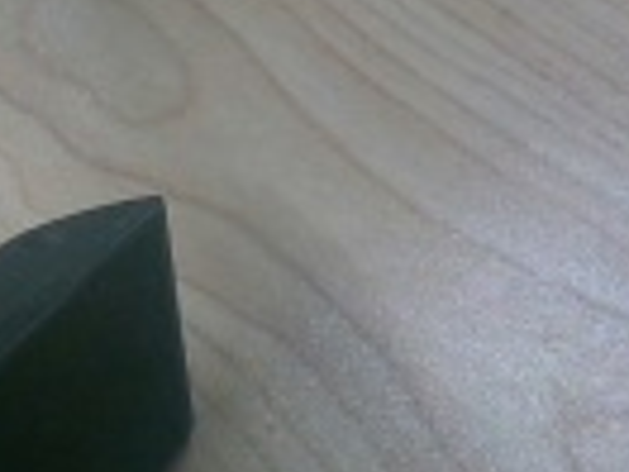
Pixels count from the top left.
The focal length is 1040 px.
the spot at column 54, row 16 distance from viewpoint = 4.8in.
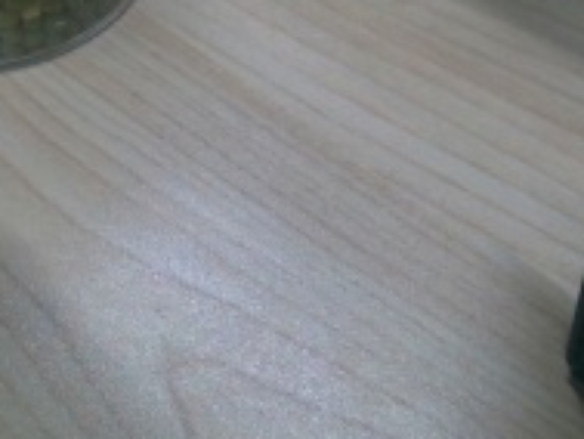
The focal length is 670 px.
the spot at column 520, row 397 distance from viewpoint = 3.7in.
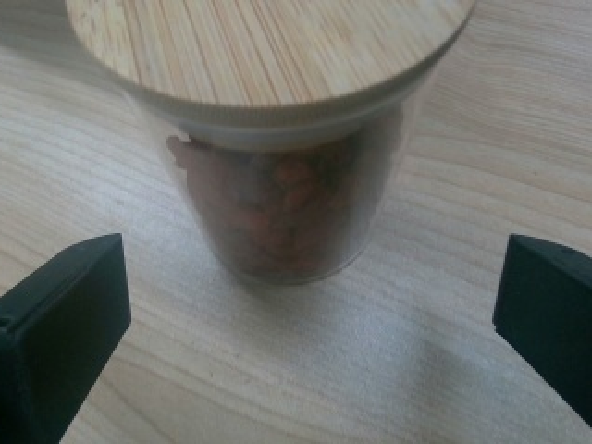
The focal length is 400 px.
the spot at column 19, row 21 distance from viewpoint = 7.2in.
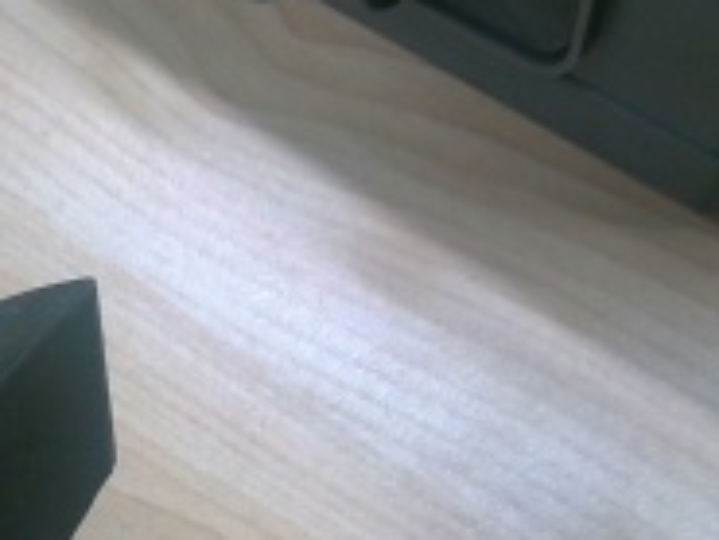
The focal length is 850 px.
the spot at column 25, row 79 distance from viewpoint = 8.4in.
